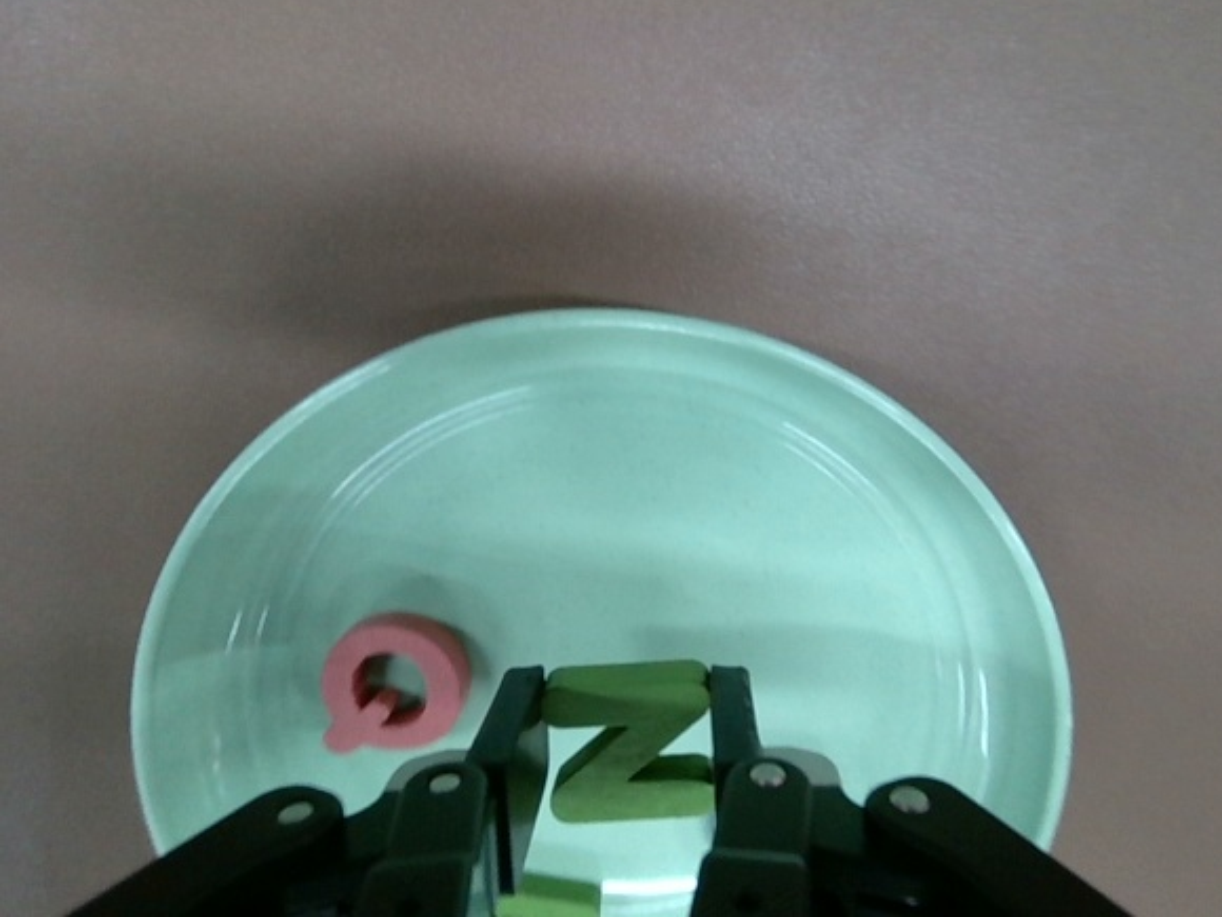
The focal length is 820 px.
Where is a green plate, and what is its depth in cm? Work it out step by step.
Pixel: (582, 485)
Endpoints: (160, 580), (1036, 576)
Span in the image = sqrt((1036 - 160)**2 + (580 - 576)**2) = 876 px
Real span ~ 17.5 cm
Distance from the camera = focal length * real span / span in the image = 820 * 17.5 / 876 = 16.4 cm
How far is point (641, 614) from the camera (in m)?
0.188
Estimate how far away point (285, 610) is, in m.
0.183
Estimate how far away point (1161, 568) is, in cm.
19.1
